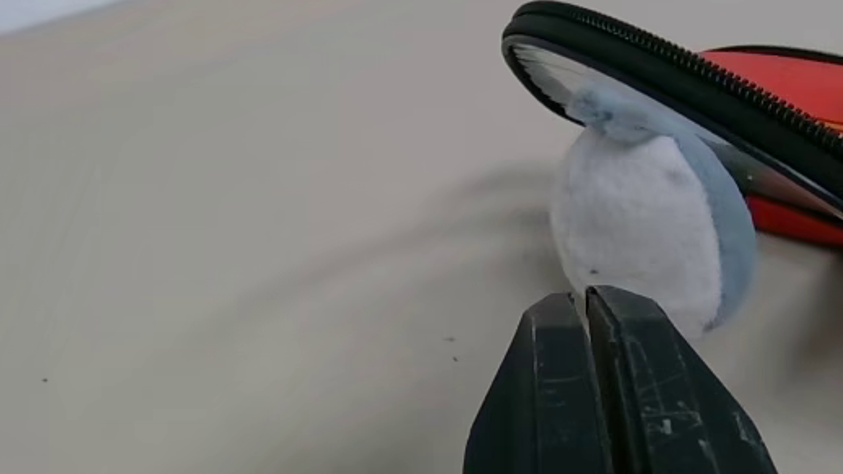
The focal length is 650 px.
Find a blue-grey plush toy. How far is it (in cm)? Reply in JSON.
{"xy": [650, 214], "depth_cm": 15.4}
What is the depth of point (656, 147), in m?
0.150
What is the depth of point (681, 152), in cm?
15.0
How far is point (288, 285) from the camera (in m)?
0.212
